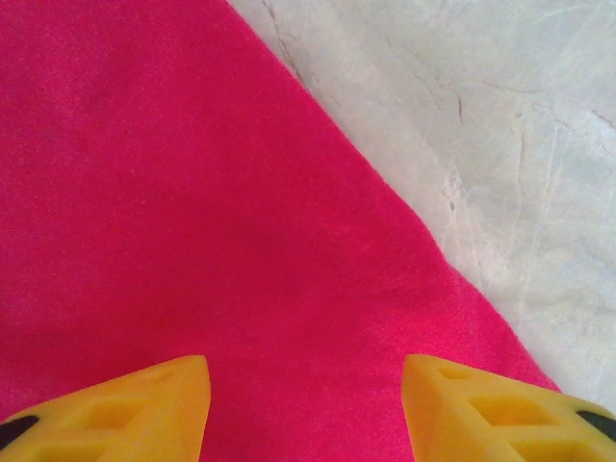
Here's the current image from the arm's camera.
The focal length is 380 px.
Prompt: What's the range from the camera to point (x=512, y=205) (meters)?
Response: Approximately 0.113 meters

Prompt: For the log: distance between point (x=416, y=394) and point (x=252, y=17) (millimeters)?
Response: Approximately 93 millimeters

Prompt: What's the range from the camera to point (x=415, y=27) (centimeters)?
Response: Approximately 9.3 centimeters

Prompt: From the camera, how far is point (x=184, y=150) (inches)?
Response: Approximately 3.7 inches

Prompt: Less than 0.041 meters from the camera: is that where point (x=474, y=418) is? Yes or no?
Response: No

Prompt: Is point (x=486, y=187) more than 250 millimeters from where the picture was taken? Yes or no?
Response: No

